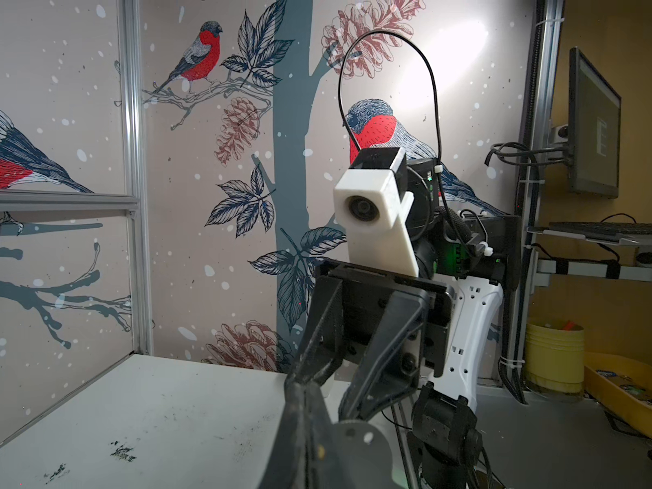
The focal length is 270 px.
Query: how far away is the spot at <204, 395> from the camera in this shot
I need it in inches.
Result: Estimated at 24.4 inches.
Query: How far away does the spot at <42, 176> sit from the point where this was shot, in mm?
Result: It's roughly 524 millimetres from the lens.
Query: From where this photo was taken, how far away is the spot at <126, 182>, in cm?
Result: Estimated at 73.2 centimetres.
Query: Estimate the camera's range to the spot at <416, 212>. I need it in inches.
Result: 9.7 inches or so.
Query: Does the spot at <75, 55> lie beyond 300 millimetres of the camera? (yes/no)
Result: Yes
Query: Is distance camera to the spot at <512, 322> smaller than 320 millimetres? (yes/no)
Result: No
